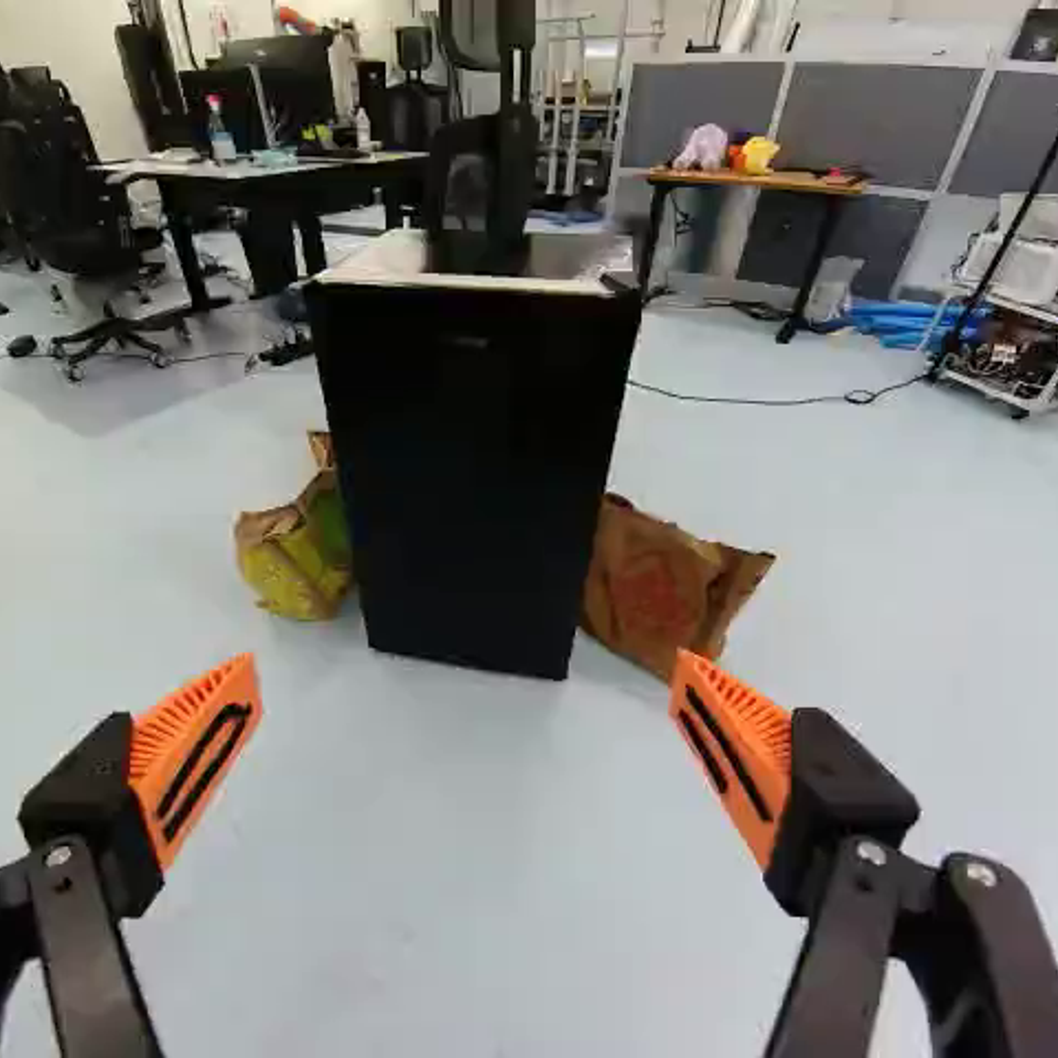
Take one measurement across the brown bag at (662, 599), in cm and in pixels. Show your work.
Real size ≈ 29.8 cm
Edge pixels: (638, 662), (687, 534)
Size in pixels = √((687 − 638)² + (662 − 534)²) = 137 px
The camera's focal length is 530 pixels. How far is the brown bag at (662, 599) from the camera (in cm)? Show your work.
Depth = focal length × real size ÷ size in pixels = 530 × 29.8 ÷ 137 = 115.3 cm
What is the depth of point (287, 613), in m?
1.278
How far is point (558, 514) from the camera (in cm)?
86.3
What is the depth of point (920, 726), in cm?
104.8
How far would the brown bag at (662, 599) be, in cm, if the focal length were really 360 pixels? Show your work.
Depth = focal length × real size ÷ size in pixels = 360 × 29.8 ÷ 137 = 78.3 cm
